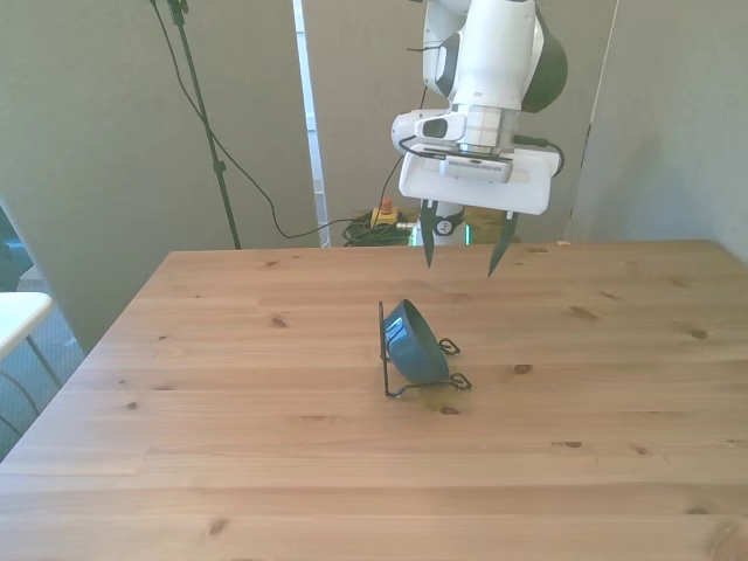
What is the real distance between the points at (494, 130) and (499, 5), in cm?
13.5
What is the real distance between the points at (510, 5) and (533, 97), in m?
0.148
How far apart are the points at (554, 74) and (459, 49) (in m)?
0.139
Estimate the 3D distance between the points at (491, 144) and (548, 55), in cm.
16.8
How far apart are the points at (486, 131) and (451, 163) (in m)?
0.066
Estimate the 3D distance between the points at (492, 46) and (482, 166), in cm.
14.2
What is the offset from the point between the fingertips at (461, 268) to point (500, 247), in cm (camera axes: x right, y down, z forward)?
4.9, -2.8, -3.5
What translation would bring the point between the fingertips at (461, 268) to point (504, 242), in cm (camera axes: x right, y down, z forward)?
5.3, -3.5, -3.9
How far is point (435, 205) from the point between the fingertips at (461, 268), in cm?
10.2
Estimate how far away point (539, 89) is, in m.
0.628
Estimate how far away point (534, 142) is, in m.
0.588
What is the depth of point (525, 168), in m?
0.592
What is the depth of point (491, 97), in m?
0.550
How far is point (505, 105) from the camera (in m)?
0.553
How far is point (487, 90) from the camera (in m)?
0.549
